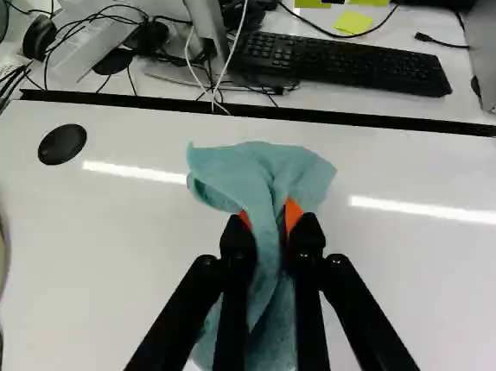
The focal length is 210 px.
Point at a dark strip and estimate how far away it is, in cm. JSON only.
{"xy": [283, 114], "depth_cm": 40.9}
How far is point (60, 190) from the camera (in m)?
0.340
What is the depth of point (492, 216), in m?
0.318
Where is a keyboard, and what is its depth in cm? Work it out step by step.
Position in the image: (264, 53)
Opposite edges: (236, 51), (445, 75)
Size in pixels = √((445 - 236)² + (75 - 51)²) = 210 px
Physical size ≈ 42.5 cm
Depth = focal length × physical size / size in pixels = 210 × 42.5 / 210 = 42.5 cm
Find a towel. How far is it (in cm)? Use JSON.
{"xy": [251, 177], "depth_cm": 14.7}
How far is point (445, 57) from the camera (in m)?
0.466
